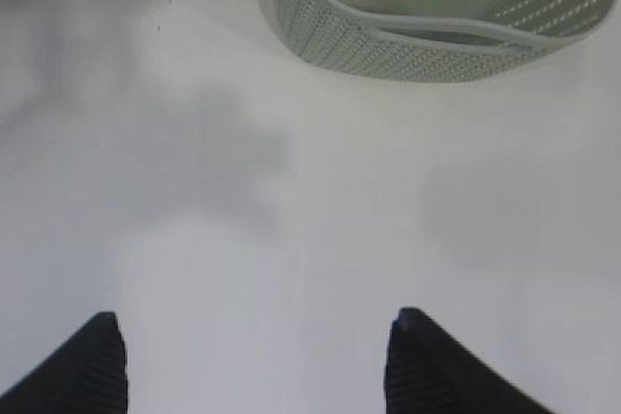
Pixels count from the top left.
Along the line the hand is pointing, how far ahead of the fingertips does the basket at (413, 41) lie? 15.3 centimeters.
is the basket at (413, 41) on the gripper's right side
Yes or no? Yes.
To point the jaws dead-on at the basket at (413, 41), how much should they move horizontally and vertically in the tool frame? Right by 7.0 centimeters and up by 3.3 centimeters.
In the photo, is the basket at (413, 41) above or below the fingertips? Above.
